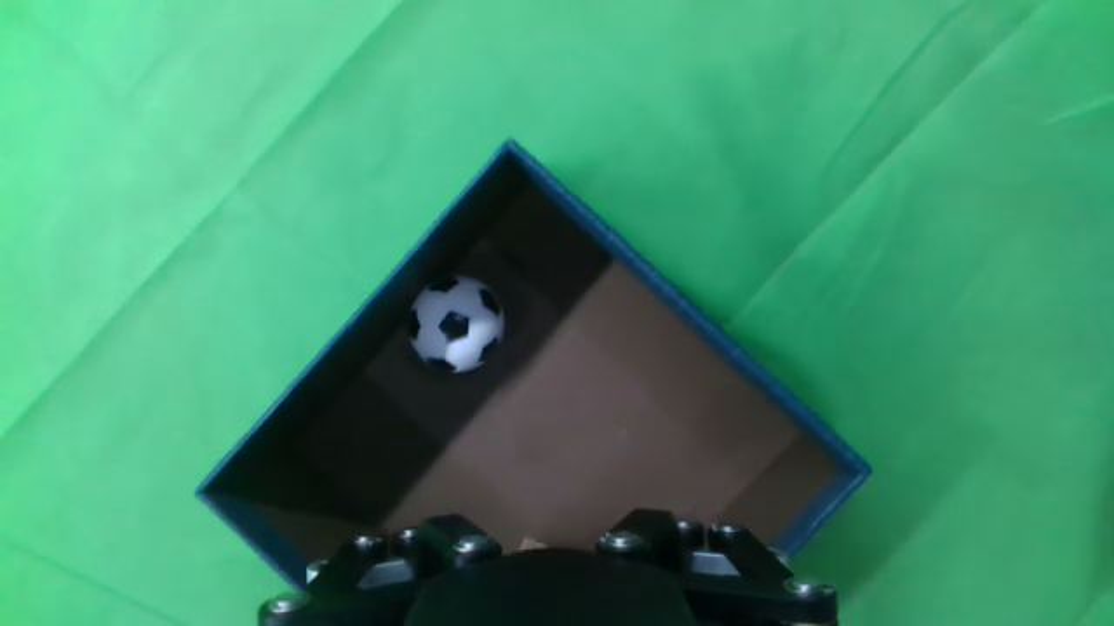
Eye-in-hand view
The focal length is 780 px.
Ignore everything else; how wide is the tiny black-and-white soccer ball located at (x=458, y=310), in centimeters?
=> approx. 3.3 cm
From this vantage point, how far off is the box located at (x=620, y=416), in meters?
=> approx. 0.306 m
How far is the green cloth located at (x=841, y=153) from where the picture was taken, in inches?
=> approx. 12.0 in
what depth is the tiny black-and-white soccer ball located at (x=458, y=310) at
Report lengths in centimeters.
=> approx. 26.8 cm
